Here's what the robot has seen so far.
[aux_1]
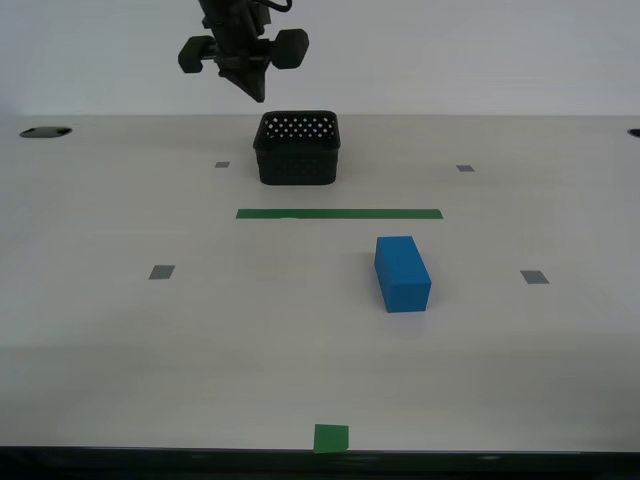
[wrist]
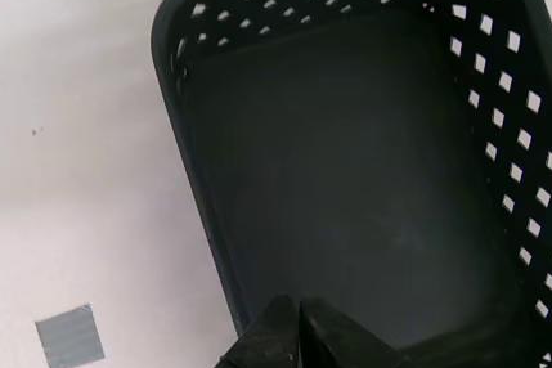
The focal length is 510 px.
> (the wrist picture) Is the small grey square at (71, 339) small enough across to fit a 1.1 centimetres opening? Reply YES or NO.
NO
